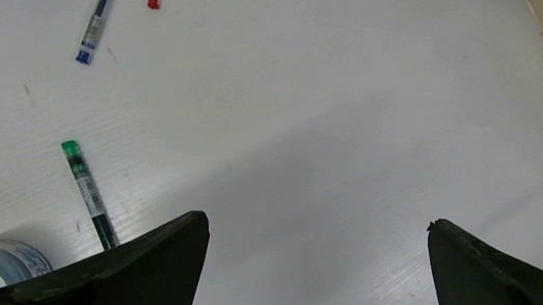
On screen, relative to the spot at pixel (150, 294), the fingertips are higher.
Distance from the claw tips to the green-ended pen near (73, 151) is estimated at 9.4 inches.
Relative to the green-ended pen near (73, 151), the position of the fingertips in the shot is lower.
